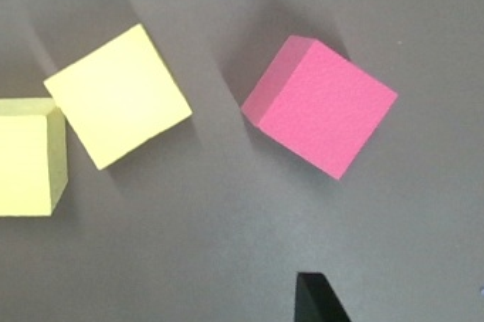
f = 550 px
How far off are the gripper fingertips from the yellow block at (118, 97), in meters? approx. 0.161 m
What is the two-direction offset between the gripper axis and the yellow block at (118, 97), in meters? left by 0.019 m, up by 0.046 m
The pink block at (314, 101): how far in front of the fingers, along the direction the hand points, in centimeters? approx. 15.6 cm
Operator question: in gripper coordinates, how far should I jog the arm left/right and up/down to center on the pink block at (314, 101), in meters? right by 0.093 m, up by 0.044 m
